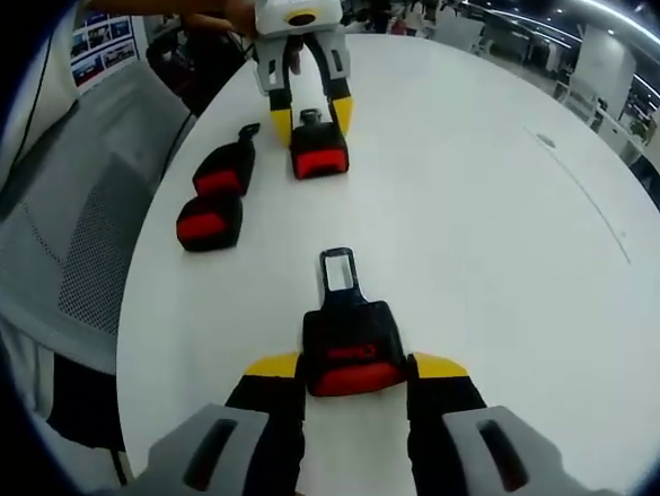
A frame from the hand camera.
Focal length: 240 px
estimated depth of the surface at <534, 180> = 21.7 cm
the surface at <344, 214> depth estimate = 19.5 cm
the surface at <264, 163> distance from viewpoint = 24.8 cm
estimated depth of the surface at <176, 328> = 14.4 cm
